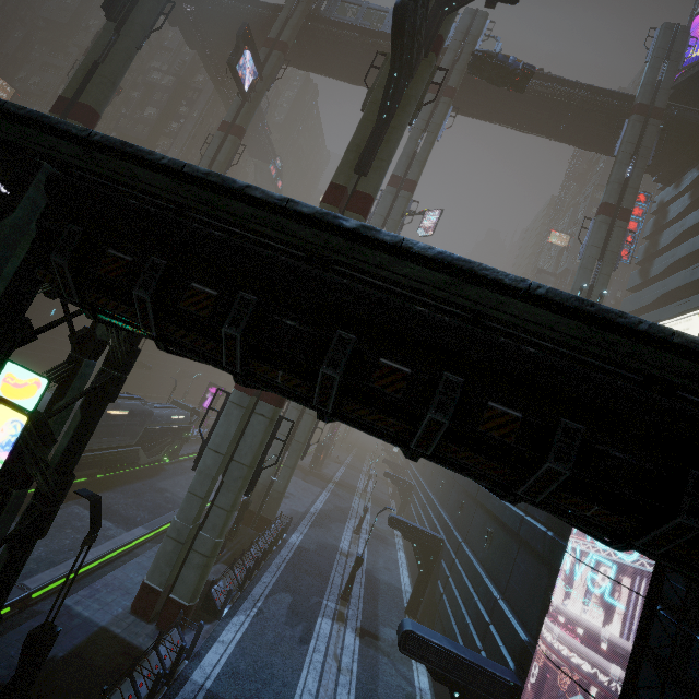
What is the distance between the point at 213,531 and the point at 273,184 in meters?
57.0

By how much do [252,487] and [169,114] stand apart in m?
62.9

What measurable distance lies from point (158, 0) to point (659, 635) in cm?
3227

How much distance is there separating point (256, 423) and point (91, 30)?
3125 inches

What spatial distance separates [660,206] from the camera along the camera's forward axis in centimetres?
3538

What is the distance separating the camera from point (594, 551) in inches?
369

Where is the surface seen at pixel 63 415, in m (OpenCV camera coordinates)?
(-6.29, 1.45, 7.69)

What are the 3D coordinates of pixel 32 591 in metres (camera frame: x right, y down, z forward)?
(-11.65, 8.88, 12.83)

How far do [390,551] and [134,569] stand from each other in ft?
70.5

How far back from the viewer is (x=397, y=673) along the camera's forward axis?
52.5 feet

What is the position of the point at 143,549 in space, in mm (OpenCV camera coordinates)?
(-10925, 10635, 18547)

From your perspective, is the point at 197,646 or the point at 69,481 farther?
the point at 197,646

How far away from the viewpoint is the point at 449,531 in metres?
21.6

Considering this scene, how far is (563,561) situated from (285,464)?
693 inches

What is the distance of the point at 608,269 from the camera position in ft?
81.6

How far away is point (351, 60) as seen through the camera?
34.4 metres

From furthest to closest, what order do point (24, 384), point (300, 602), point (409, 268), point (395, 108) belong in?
1. point (300, 602)
2. point (395, 108)
3. point (24, 384)
4. point (409, 268)

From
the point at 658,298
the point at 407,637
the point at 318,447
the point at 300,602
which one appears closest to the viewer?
the point at 407,637

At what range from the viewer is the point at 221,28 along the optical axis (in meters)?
37.0

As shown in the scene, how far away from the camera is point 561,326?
3826 millimetres

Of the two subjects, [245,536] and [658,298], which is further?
[658,298]

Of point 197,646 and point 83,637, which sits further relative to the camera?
point 197,646

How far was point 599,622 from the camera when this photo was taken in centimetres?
863
